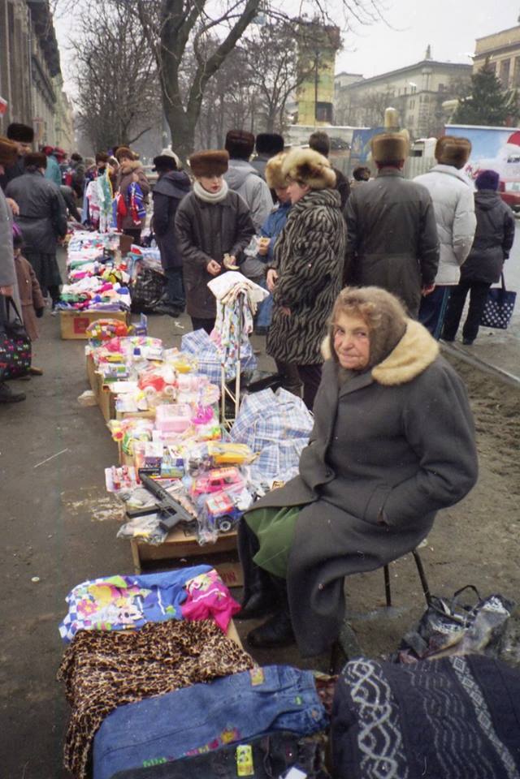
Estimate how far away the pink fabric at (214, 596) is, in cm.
288.3
